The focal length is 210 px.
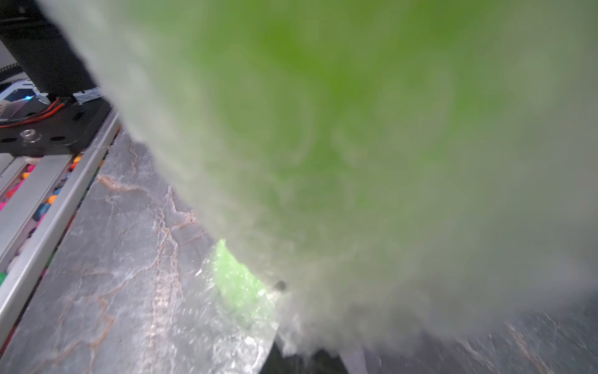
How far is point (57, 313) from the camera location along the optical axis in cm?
11.8

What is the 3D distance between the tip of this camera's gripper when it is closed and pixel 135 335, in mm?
99

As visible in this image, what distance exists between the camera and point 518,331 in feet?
0.458

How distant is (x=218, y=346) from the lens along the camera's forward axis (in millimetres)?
118

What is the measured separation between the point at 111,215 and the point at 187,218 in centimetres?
5.6

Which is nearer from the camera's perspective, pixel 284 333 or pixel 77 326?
pixel 284 333

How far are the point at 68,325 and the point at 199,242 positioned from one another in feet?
0.243

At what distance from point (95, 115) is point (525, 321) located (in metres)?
0.412

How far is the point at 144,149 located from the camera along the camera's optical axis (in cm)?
20.9

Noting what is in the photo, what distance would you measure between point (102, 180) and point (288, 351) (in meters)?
0.206

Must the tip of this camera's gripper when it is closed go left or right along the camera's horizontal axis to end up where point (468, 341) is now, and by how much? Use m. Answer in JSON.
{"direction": "right", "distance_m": 0.106}

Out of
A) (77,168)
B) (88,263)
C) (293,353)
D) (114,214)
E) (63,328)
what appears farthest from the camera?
(77,168)

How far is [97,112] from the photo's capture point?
22.6cm

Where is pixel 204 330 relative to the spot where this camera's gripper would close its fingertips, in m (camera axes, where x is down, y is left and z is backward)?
(0.029, 0.056, -0.026)

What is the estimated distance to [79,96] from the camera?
0.242 m

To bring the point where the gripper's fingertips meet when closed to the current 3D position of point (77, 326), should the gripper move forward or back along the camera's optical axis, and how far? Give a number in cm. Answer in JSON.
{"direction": "forward", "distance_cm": 2.1}

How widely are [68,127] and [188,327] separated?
22.5 centimetres

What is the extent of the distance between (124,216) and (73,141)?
102 millimetres

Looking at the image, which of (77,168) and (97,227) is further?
(77,168)

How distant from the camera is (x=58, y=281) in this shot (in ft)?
0.422

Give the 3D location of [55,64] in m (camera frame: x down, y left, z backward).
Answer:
(-0.110, 0.249, -0.212)

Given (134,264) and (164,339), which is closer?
(164,339)

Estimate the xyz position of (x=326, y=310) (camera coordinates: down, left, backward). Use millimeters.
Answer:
(38, -8, -66)

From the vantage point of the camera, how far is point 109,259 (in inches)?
5.51

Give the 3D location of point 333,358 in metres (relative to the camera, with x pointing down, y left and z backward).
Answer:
(0.049, -0.010, -0.063)

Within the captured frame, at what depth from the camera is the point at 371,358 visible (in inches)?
4.78

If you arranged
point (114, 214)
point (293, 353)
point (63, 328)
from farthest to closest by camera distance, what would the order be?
point (114, 214) > point (63, 328) > point (293, 353)
